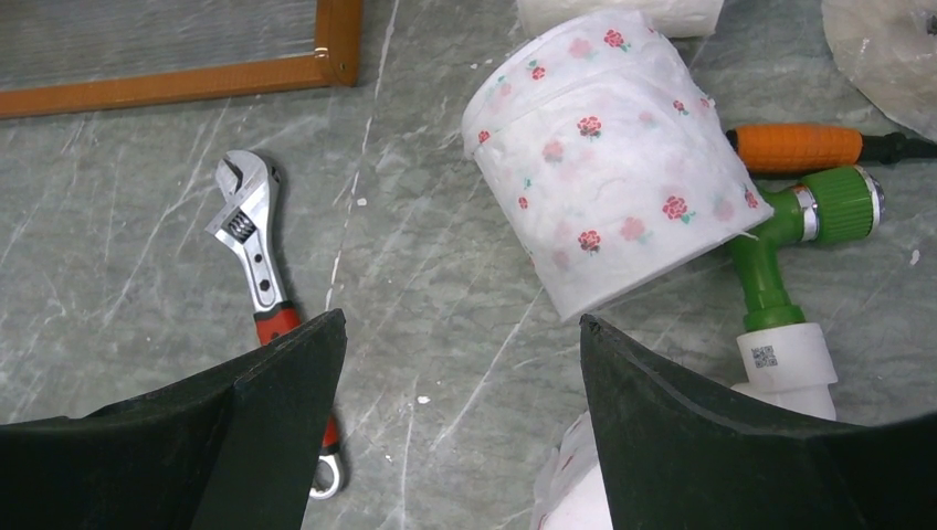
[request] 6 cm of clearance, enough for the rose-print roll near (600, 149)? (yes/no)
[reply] No.
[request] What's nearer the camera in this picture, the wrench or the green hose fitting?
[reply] Between the wrench and the green hose fitting, the one more in the foreground is the green hose fitting.
